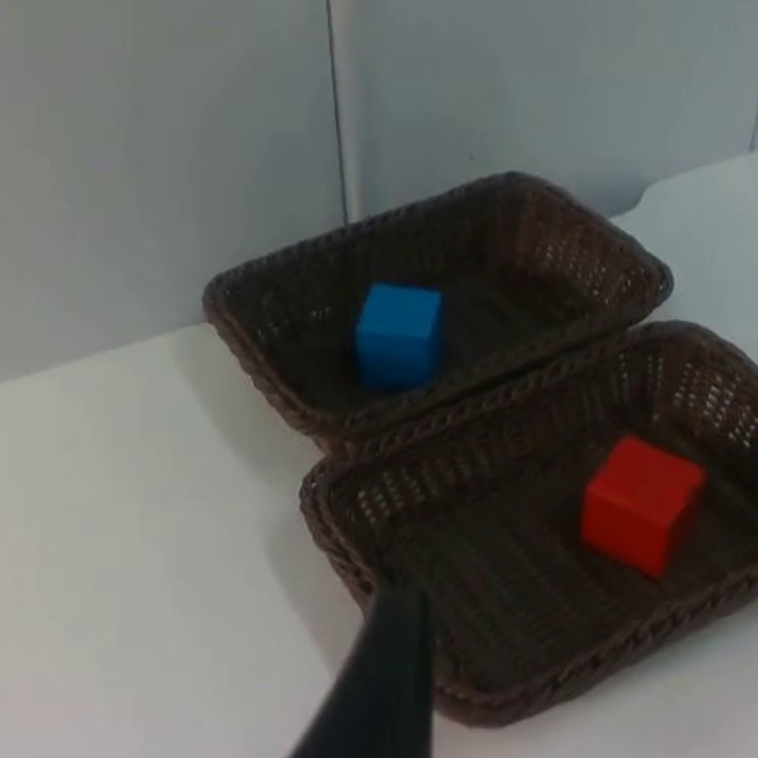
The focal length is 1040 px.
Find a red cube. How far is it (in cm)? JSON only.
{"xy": [644, 502], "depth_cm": 57.5}
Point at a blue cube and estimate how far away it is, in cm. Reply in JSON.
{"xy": [398, 335], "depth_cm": 68.5}
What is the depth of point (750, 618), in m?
0.59
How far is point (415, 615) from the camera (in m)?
0.11
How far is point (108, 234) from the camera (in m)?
0.74
